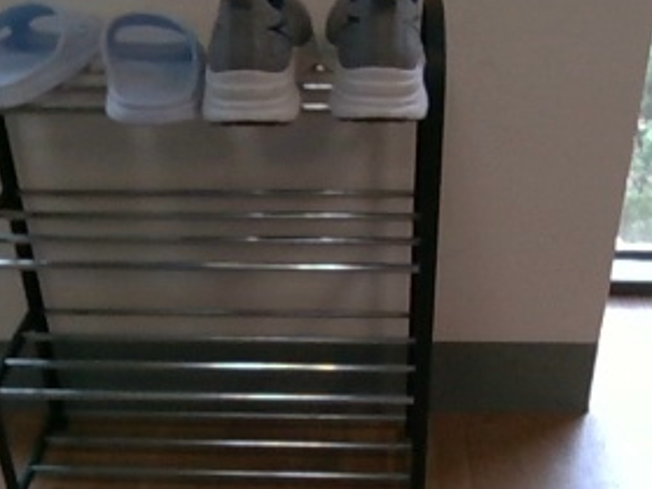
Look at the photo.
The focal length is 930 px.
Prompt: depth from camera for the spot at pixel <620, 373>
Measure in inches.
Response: 53.9 in

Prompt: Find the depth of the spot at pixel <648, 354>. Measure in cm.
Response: 141.4 cm

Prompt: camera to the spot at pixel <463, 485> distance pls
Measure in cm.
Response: 114.3 cm

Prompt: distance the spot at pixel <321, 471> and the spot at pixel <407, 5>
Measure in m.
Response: 0.595 m

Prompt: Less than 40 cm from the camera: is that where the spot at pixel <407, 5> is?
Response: No

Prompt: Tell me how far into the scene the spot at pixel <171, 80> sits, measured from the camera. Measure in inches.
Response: 34.3 in

